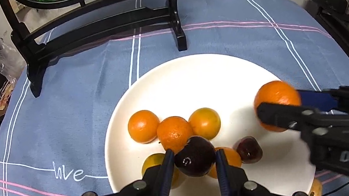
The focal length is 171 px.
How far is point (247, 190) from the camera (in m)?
0.07
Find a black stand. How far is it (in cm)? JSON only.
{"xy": [97, 25], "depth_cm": 27.3}
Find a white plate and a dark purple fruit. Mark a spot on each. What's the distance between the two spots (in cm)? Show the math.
White plate: at (194, 83), depth ~ 24.4 cm
Dark purple fruit: at (194, 160), depth ~ 11.5 cm
Offset in the image plane ~ 7.2 cm
Depth offset = 24.4 - 11.5 = 12.9 cm
Total distance = sqrt(offset in the image plane**2 + depth offset**2) = sqrt(7.2**2 + 12.9**2) = 14.8 cm
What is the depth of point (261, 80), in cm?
23.3
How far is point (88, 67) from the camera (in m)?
0.28
